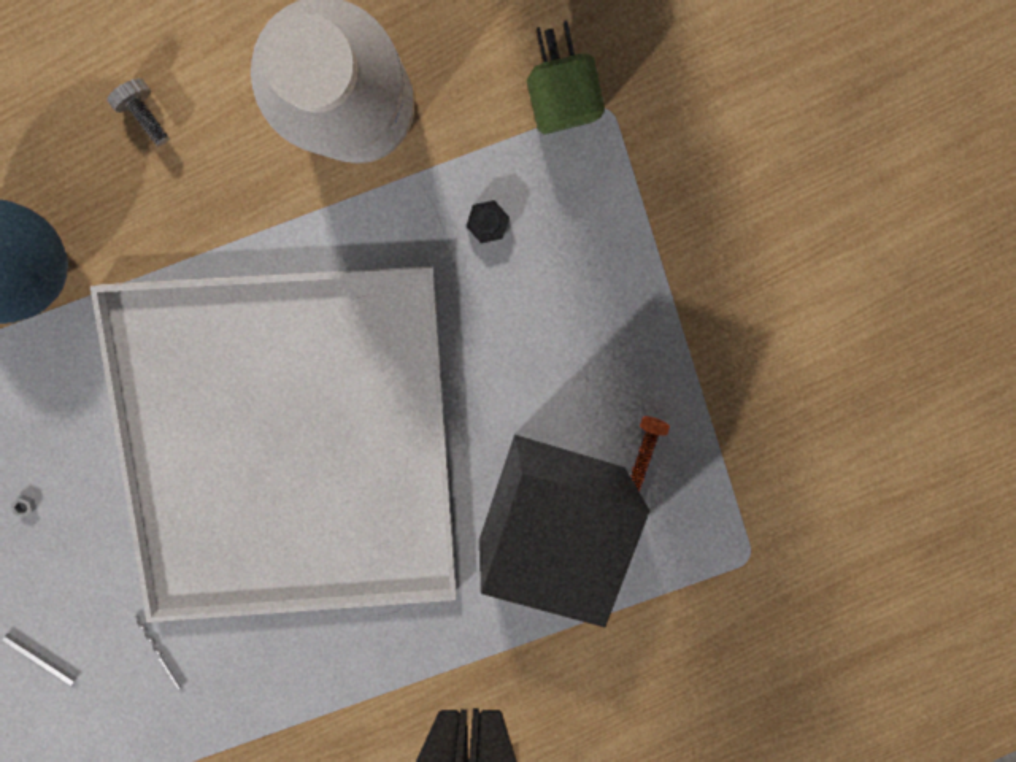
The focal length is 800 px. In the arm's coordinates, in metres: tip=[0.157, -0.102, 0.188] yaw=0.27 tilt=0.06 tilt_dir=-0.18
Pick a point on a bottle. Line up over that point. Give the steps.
Bottle: pixel (332, 81)
Where the gripper would land: (467, 417)
Gap right in the image ≈ -0.043 m
Gap up in the image ≈ 0.152 m
Image right, in the arm's axes = (cos(yaw), sin(yaw)) = (cos(0.27), sin(0.27)) = (0.964, 0.267)
Image up, in the arm's axes = (-sin(yaw), cos(yaw)) = (-0.267, 0.964)
Move = gap right × image right + gap up × image up = -0.043 × (0.964, 0.267) + 0.152 × (-0.267, 0.964) = (-0.082, 0.135) m
New position = tip + move = (0.157, -0.102) + (-0.082, 0.135) = (0.075, 0.033) m
Distance to move = √((-0.082)² + 0.135²) = 0.158 m
Lined up to begin with (within 0.02 m)? 0.158 ≥ 0.02, so no
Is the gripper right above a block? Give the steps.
Block: pixel (561, 532)
Where the gripper would land: (467, 417)
Gap right in the image ≈ 0.043 m
Gap up in the image ≈ -0.039 m
Image right, in the arm's axes = (cos(yaw), sin(yaw)) = (cos(0.27), sin(0.27)) = (0.964, 0.267)
Image up, in the arm's axes = (-sin(yaw), cos(yaw)) = (-0.267, 0.964)
Move = gap right × image right + gap up × image up = 0.043 × (0.964, 0.267) + (-0.039) × (-0.267, 0.964) = (0.052, -0.026) m
New position = tip + move = (0.157, -0.102) + (0.052, -0.026) = (0.209, -0.128) m
Distance to move = √(0.052² + (-0.026)²) = 0.058 m
Lined up (within 0.02 m)? 0.058 ≥ 0.02, so no
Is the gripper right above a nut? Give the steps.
Nut: pixel (497, 232)
Where the gripper would land: (467, 417)
Gap right in the image ≈ 0.017 m
Gap up in the image ≈ 0.097 m
Image right, in the arm's axes = (cos(yaw), sin(yaw)) = (cos(0.27), sin(0.27)) = (0.964, 0.267)
Image up, in the arm's axes = (-sin(yaw), cos(yaw)) = (-0.267, 0.964)
Move = gap right × image right + gap up × image up = 0.017 × (0.964, 0.267) + 0.097 × (-0.267, 0.964) = (-0.010, 0.098) m
New position = tip + move = (0.157, -0.102) + (-0.010, 0.098) = (0.147, -0.004) m
Distance to move = √((-0.010)² + 0.098²) = 0.099 m
Lined up (within 0.02 m)? 0.099 ≥ 0.02, so no
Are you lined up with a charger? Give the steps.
Charger: pixel (564, 86)
Where the gripper would land: (467, 417)
Gap right in the image ≈ 0.047 m
Gap up in the image ≈ 0.161 m
Image right, in the arm's axes = (cos(yaw), sin(yaw)) = (cos(0.27), sin(0.27)) = (0.964, 0.267)
Image up, in the arm's axes = (-sin(yaw), cos(yaw)) = (-0.267, 0.964)
Move = gap right × image right + gap up × image up = 0.047 × (0.964, 0.267) + 0.161 × (-0.267, 0.964) = (0.002, 0.168) m
New position = tip + move = (0.157, -0.102) + (0.002, 0.168) = (0.159, 0.066) m
Distance to move = √(0.002² + 0.168²) = 0.168 m
Lined up (within 0.02 m)? 0.168 ≥ 0.02, so no
